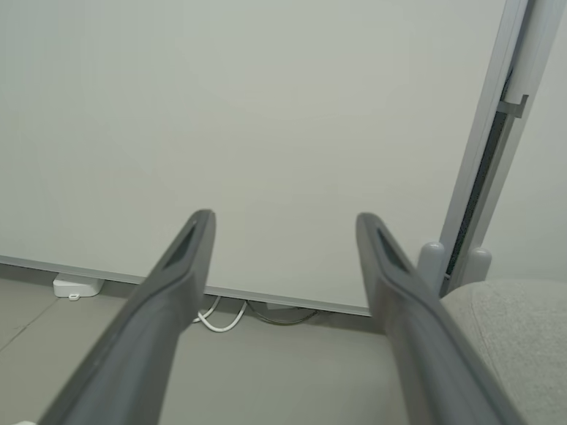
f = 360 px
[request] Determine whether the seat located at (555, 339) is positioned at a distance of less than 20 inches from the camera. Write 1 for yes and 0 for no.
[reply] 1
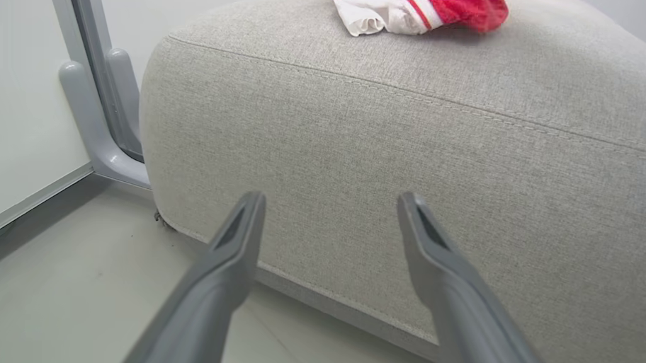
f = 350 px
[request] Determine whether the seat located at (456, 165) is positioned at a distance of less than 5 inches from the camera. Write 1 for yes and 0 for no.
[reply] 0
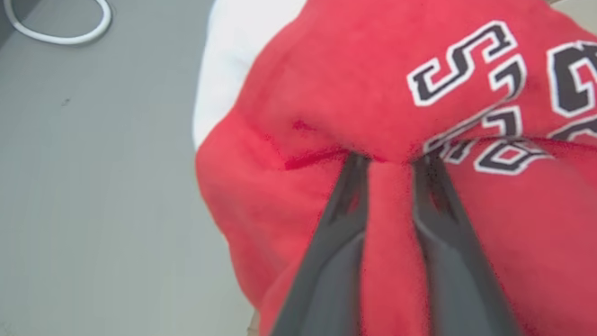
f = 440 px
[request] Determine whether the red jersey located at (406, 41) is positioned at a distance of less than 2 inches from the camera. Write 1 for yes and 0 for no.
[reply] 0
